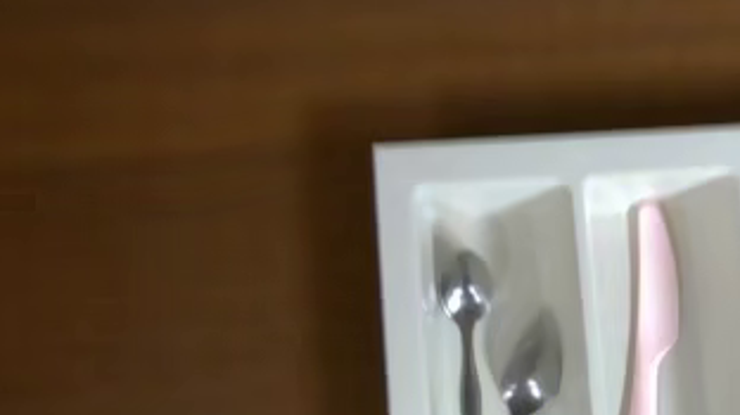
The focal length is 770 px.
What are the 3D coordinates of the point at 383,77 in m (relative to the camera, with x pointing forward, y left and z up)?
(0.426, -0.008, 0.071)

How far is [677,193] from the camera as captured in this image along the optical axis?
376mm

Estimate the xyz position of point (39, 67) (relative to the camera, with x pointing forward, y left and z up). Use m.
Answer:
(0.444, 0.174, 0.075)

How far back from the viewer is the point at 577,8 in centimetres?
42.3

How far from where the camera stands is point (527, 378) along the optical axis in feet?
1.233

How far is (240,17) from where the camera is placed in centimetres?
43.9

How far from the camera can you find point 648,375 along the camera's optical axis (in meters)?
0.381

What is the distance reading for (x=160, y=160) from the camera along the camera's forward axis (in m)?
0.430

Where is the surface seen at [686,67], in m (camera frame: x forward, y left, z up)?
(0.412, -0.178, 0.079)

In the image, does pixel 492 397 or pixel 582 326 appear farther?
pixel 492 397

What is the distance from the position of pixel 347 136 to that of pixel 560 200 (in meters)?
0.124

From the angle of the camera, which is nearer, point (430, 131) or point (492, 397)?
point (492, 397)

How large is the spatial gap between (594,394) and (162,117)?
0.266 metres

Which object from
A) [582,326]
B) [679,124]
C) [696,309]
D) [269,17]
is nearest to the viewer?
[582,326]

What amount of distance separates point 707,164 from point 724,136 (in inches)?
0.66

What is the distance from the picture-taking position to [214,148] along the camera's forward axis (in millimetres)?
428

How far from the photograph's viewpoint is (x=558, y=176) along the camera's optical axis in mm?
360

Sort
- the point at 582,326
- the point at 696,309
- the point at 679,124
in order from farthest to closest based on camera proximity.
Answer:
the point at 679,124 > the point at 696,309 > the point at 582,326

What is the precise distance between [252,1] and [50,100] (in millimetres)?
118

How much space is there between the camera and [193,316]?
416mm

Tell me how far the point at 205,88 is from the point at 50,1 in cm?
9.8

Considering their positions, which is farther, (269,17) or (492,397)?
(269,17)

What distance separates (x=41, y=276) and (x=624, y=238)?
302 mm
